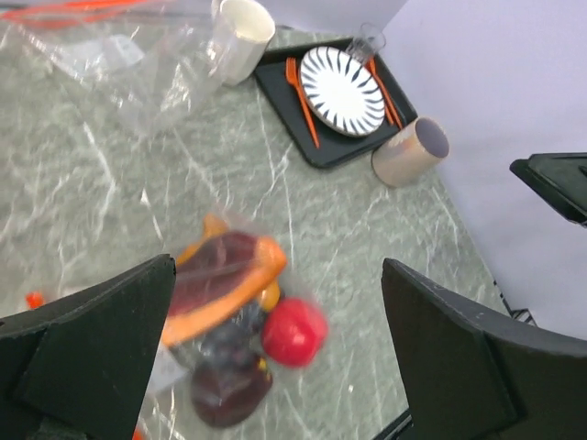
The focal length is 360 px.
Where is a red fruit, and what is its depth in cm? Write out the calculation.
Pixel: (294, 334)
Opposite edges: (279, 362), (308, 303)
Apparent span = sqrt((308 - 279)^2 + (362 - 303)^2) = 66 px
Real span: about 7.3 cm
Distance from the camera = focal length * real span / apparent span = 360 * 7.3 / 66 = 39.8 cm
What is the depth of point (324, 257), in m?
0.57
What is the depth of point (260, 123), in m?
0.60
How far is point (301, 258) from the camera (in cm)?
54.6
